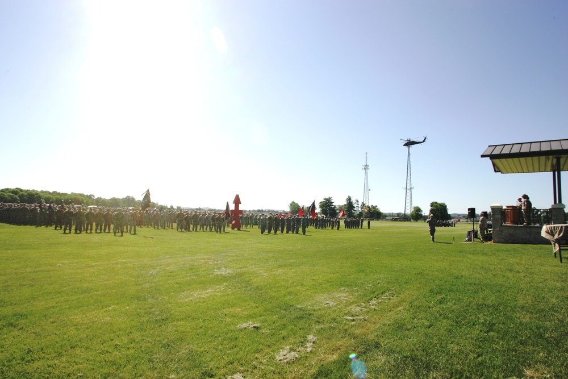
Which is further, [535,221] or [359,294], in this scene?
[535,221]

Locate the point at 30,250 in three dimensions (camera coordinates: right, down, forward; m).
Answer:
(-10.26, 2.47, 11.88)

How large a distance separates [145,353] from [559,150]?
606 inches

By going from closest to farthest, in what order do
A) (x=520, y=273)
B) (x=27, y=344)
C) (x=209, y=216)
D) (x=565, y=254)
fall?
(x=27, y=344), (x=520, y=273), (x=565, y=254), (x=209, y=216)

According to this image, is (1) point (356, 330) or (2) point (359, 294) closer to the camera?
(1) point (356, 330)

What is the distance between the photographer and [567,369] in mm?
3521

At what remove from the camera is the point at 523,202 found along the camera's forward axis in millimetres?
13586

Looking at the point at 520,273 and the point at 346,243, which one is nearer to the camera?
the point at 520,273

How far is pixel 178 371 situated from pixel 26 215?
3340cm

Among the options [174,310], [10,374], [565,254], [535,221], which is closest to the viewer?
[10,374]

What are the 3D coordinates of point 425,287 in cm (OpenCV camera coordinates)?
(316, 218, 654)

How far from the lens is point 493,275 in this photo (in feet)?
23.1

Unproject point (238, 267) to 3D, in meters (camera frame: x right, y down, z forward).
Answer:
(-1.47, 2.51, 9.38)

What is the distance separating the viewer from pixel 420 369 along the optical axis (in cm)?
380

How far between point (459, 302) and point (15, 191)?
86.7 meters

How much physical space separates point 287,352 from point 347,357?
0.86 m

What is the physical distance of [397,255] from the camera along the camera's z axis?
34.9 feet

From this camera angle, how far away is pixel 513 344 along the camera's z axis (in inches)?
161

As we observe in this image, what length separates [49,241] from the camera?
14703 millimetres

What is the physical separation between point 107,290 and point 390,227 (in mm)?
46207

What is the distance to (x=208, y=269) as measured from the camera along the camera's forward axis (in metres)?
9.14

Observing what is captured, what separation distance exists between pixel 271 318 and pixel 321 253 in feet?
24.4

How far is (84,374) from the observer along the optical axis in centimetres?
369
